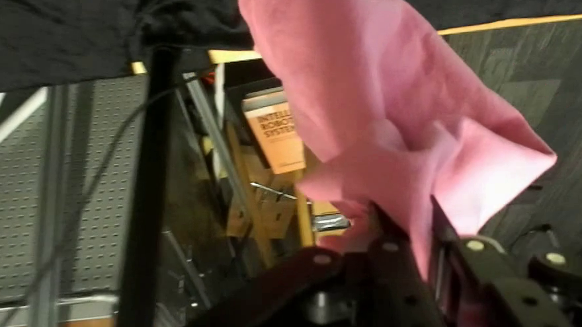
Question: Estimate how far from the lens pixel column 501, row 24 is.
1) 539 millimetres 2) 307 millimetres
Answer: 1

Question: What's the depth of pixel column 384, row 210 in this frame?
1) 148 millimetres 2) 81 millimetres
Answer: 1

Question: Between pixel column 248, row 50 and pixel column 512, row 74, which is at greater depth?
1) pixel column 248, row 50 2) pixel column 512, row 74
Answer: 2

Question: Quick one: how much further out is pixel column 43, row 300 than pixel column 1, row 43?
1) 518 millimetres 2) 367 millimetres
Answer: 1

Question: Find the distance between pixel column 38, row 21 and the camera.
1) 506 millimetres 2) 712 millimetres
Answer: 1

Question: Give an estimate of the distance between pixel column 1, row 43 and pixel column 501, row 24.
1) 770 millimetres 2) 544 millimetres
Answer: 2

